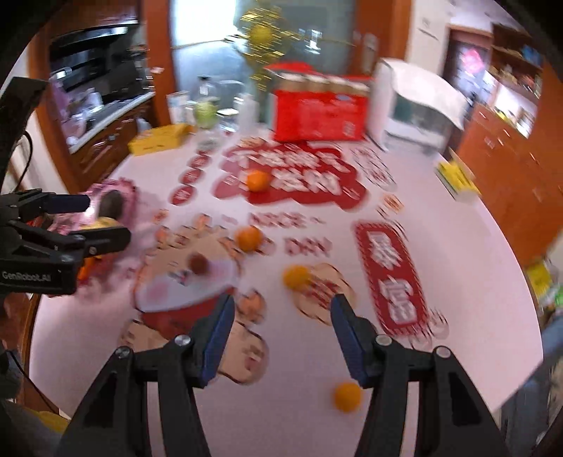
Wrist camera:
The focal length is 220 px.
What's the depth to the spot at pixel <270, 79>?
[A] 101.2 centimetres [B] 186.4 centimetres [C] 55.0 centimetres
[C] 55.0 centimetres
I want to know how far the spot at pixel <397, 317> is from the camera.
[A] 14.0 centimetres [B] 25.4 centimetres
[B] 25.4 centimetres
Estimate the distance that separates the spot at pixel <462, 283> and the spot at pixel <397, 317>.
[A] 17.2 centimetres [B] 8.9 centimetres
[A] 17.2 centimetres
